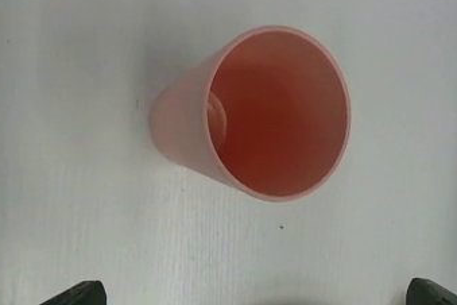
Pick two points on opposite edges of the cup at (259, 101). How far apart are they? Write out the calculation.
True size ≈ 8.4 cm
Edge pixels: (225, 182), (291, 28)
Size in the image = sqrt((291 - 225)^2 + (182 - 28)^2) = 168 px
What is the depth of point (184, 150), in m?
0.301
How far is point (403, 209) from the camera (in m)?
0.479
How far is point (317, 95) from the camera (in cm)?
29.8
